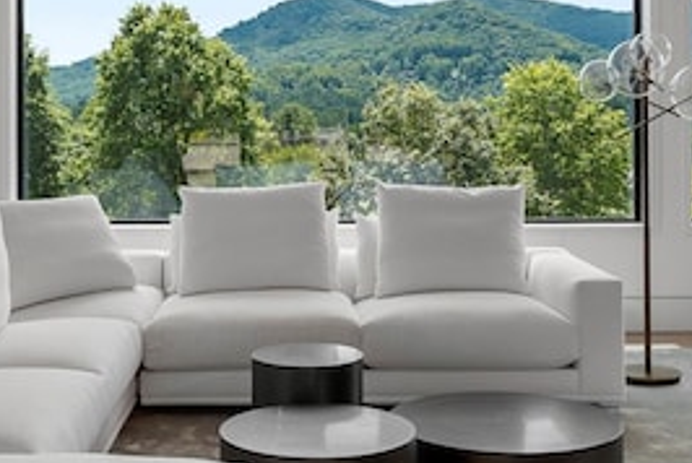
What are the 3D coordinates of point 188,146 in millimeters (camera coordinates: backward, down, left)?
(-6417, -463, 856)

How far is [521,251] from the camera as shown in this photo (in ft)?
16.9

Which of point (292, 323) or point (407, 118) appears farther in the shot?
point (407, 118)

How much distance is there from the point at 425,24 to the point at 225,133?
1.26m

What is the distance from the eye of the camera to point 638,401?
476cm

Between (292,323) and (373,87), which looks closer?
(292,323)

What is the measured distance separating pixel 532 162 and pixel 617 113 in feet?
1.77

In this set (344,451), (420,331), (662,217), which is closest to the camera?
(344,451)

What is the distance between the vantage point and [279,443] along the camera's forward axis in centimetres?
322

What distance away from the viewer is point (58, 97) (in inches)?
252

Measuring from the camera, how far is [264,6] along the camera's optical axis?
21.1ft

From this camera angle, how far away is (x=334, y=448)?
10.4 feet

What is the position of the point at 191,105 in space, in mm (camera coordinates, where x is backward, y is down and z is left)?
(-6436, -693, 846)

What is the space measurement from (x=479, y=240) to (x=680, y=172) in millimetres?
1728

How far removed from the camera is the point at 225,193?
17.0 feet

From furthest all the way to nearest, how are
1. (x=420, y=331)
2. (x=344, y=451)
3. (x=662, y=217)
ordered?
(x=662, y=217) → (x=420, y=331) → (x=344, y=451)

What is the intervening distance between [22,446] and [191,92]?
376 centimetres

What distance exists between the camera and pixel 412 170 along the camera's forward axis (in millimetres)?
6510

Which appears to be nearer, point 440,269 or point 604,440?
point 604,440

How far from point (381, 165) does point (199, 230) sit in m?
1.66

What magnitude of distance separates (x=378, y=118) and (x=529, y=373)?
2.35 m

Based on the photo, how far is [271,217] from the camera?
5.14 meters

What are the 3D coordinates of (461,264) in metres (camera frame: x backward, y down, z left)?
(-5.02, 0.14, -0.50)
